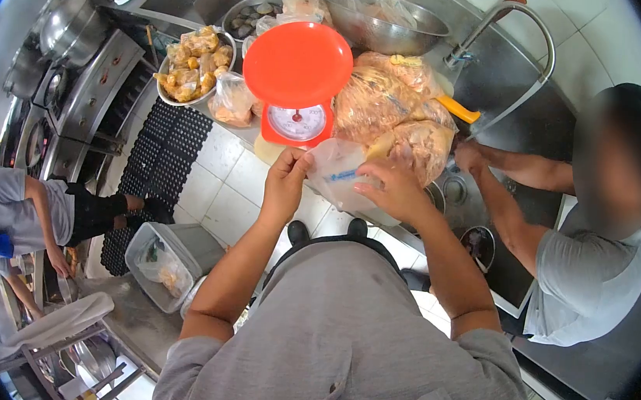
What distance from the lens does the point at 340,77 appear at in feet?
1.041

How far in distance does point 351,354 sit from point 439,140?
386 mm

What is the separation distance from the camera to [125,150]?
4.268ft

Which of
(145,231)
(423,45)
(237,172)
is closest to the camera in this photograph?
(423,45)

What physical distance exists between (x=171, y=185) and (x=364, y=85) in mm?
1412

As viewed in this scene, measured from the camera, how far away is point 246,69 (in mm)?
314

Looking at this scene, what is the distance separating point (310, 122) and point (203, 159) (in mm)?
1170

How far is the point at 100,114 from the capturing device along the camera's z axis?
2.970ft

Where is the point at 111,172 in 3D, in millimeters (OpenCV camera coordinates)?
(-1590, -190, 1295)

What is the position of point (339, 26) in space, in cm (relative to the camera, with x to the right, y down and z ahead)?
(4.2, -36.1, 40.2)

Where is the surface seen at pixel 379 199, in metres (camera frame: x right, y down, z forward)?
(0.088, -0.001, 0.351)

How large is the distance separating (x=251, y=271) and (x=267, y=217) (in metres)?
0.087

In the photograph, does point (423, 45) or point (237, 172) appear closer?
point (423, 45)

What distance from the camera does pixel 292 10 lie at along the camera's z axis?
36.0 centimetres

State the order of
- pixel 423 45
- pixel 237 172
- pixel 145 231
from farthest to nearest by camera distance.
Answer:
pixel 237 172, pixel 145 231, pixel 423 45

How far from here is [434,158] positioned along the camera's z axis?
1.343 feet

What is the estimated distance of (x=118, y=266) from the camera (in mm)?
1339

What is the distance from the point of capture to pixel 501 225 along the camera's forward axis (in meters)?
0.447

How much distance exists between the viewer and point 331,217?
4.471ft

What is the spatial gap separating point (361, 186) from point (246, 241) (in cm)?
19.1

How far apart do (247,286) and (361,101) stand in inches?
14.32
